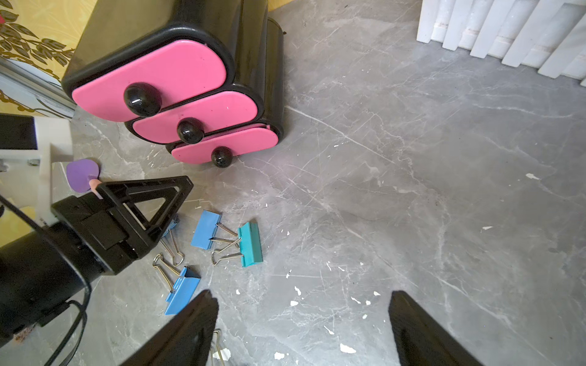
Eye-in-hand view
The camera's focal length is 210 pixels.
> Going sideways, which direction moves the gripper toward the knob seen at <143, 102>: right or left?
Left
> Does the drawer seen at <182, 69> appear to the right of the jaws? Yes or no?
No
